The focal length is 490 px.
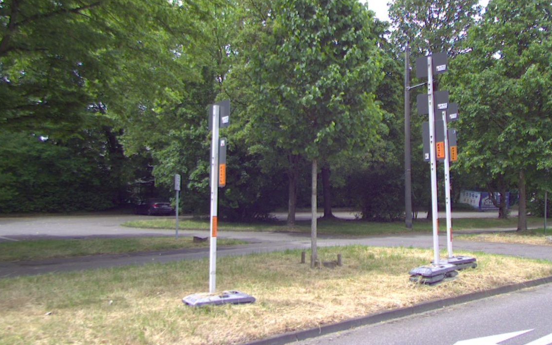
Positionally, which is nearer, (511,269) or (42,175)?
(511,269)

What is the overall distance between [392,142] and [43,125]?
16.8m

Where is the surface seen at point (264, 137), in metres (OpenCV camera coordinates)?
(-0.22, -0.70, 10.19)

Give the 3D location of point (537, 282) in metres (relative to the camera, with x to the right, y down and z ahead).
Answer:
(4.73, 1.90, 8.52)

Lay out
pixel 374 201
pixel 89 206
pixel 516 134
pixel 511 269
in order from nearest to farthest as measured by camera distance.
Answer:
pixel 511 269, pixel 516 134, pixel 374 201, pixel 89 206

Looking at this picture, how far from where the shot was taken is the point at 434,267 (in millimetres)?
7444

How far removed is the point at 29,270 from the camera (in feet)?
32.9

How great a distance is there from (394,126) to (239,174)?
357 inches

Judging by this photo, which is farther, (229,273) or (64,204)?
(64,204)

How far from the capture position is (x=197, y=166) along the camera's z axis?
24.0 metres

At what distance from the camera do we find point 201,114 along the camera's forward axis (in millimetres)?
26742

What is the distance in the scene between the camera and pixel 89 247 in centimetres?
1354

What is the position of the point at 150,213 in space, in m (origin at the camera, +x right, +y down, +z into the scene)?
(-9.82, 3.10, 38.79)

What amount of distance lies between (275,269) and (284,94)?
10.3 feet

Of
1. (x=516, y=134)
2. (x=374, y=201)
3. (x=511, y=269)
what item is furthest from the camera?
(x=374, y=201)

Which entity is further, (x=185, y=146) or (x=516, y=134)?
(x=185, y=146)

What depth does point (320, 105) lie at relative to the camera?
922cm

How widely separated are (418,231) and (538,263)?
41.0 feet

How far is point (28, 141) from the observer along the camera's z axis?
36.2 meters

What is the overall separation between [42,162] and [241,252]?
97.0 ft

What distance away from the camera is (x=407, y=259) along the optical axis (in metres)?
10.7

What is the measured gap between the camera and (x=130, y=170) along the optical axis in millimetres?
40378

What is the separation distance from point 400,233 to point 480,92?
637 cm
